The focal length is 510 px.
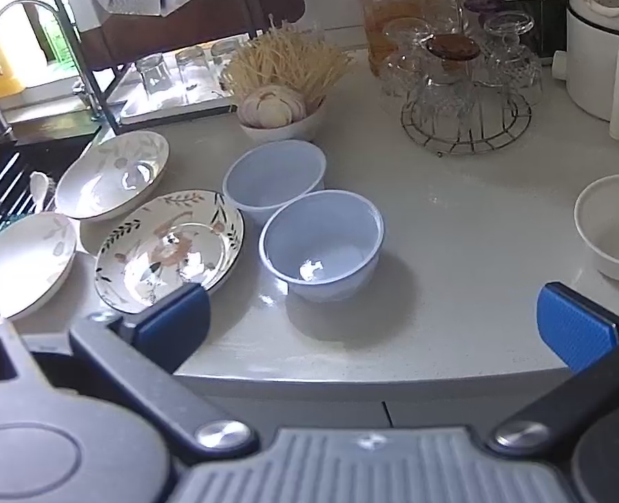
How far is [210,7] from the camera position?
0.692 metres

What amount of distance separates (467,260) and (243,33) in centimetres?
49.8

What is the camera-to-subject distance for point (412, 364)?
0.416 m

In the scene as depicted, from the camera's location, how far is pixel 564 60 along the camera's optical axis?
581 millimetres

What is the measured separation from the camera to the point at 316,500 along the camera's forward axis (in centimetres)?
5.0

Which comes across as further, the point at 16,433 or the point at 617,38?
the point at 617,38

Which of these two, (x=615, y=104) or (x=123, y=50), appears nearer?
(x=615, y=104)

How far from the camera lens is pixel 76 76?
0.950 meters

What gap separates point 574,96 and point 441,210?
260 millimetres

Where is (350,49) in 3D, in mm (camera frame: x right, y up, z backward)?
(66, 337, -805)

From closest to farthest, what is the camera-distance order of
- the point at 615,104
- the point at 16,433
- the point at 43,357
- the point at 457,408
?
the point at 16,433, the point at 43,357, the point at 457,408, the point at 615,104

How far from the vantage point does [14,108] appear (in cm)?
103.0

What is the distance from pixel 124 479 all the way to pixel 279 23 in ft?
2.487

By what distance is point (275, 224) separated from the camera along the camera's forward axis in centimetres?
50.6

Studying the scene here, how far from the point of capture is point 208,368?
1.515 ft

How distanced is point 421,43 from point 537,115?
19.3 centimetres

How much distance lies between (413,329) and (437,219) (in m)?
0.136

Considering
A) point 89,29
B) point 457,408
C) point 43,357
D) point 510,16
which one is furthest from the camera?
point 89,29

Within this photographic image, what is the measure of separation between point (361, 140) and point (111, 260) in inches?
13.57

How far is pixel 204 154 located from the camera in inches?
27.59

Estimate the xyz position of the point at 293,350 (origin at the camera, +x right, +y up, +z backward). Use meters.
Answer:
(-0.015, -0.090, -0.455)

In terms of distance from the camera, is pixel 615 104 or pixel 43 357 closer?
pixel 43 357

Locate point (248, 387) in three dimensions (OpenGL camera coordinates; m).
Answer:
(-0.057, -0.125, -0.451)
